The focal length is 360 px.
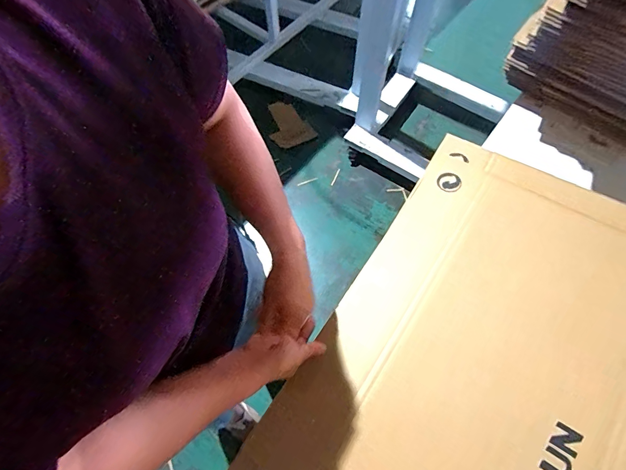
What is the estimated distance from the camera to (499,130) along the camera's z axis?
0.899 metres

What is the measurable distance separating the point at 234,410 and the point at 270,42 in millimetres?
1674

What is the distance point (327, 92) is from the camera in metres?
1.714

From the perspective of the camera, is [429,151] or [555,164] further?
[429,151]

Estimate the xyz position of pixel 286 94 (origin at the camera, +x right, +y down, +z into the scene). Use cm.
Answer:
(-13.1, -70.2, 178.4)

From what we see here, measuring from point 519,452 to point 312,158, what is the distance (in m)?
1.398

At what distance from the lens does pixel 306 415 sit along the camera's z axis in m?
0.495

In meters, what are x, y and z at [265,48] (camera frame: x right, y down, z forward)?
(-0.241, -0.950, 1.817)

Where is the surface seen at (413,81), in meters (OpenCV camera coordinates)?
(0.488, -0.747, 1.732)

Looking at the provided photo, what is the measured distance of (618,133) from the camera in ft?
2.644

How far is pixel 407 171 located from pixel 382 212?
0.676 ft

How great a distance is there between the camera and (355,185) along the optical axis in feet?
5.273

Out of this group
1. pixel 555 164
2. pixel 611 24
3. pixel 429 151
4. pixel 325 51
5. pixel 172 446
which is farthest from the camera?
pixel 325 51

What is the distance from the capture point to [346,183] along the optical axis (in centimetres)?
161.4

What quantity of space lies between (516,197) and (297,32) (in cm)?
171.7

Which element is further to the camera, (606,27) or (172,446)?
(606,27)

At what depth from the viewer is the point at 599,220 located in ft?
1.920

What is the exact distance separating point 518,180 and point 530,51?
364 mm

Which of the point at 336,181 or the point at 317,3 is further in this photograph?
the point at 317,3

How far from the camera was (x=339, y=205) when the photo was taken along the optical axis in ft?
5.167

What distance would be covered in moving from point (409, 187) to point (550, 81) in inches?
30.60

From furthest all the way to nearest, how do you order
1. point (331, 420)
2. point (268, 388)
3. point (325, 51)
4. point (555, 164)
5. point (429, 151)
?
point (325, 51) → point (429, 151) → point (268, 388) → point (555, 164) → point (331, 420)

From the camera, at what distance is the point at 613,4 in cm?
60.1
